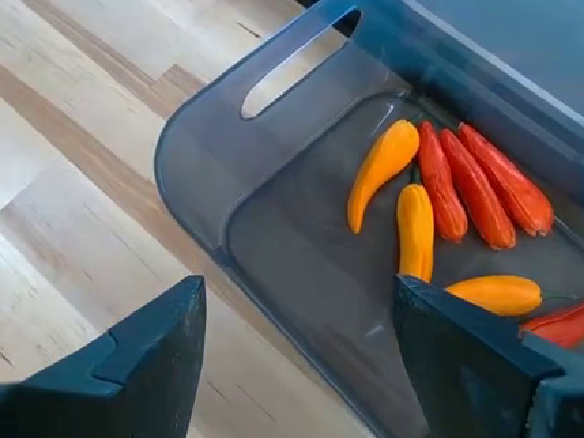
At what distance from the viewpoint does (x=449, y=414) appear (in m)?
0.082

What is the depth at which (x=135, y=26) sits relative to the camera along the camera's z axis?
223mm

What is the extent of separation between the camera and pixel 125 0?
8.96 inches

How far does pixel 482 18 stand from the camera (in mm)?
192

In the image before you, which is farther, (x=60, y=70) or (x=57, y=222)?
(x=60, y=70)

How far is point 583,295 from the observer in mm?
196

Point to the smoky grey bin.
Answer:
[218, 151]

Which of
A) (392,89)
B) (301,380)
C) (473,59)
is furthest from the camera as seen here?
(392,89)

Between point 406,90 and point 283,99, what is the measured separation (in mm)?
61

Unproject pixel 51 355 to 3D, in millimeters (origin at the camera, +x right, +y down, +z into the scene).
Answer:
(-99, 56, 174)

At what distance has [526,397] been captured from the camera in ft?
0.205

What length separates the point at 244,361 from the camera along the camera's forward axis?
18.0 cm

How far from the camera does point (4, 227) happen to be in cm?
18.8

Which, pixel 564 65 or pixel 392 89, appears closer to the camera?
pixel 564 65

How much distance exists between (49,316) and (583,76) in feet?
0.774

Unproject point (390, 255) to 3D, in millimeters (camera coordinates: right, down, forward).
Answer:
(43, 16, 197)

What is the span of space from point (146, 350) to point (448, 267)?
0.512 ft

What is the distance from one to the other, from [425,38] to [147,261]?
161 mm
